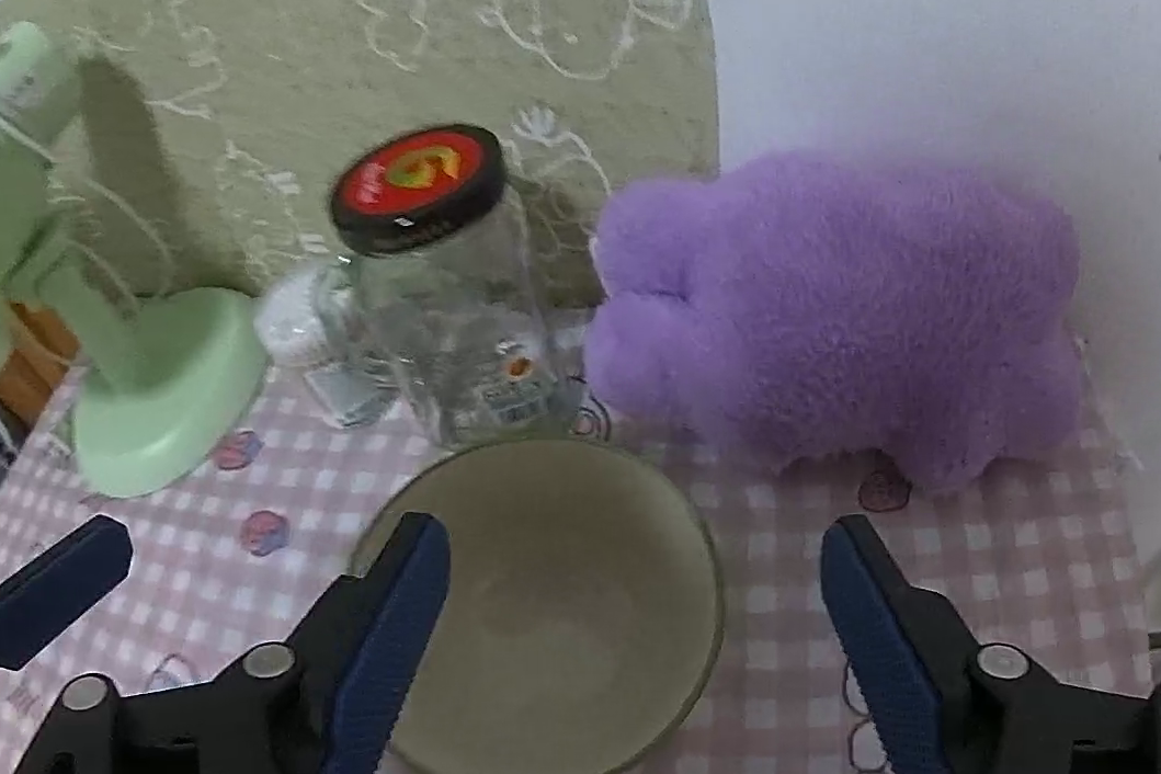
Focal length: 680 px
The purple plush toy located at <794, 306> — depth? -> That's 25.5 cm.
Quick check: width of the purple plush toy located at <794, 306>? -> Roughly 12.3 cm.
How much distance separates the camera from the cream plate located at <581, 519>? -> Depth: 23.5 cm.
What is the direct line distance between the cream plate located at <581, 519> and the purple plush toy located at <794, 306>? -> My estimate is 11.3 cm.
